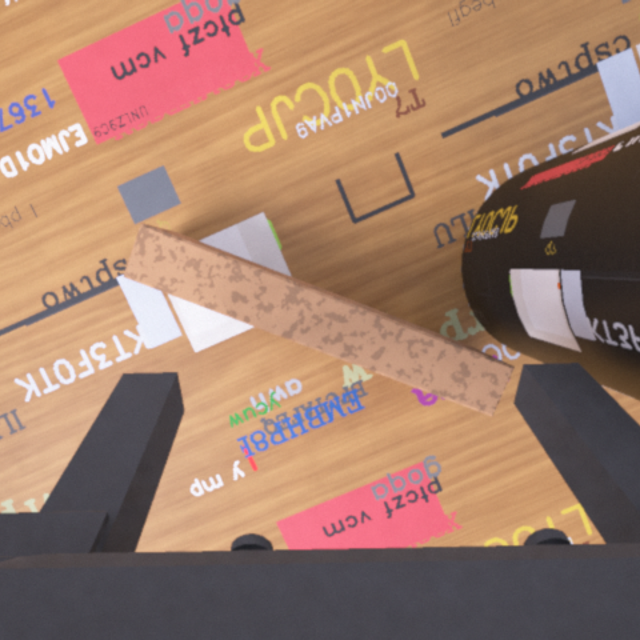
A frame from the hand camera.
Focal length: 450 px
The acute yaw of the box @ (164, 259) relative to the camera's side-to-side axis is 21°.
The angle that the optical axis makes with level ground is 82°.
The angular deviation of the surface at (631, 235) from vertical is 0°.
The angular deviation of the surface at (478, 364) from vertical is 89°.
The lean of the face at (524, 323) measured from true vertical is 0°.
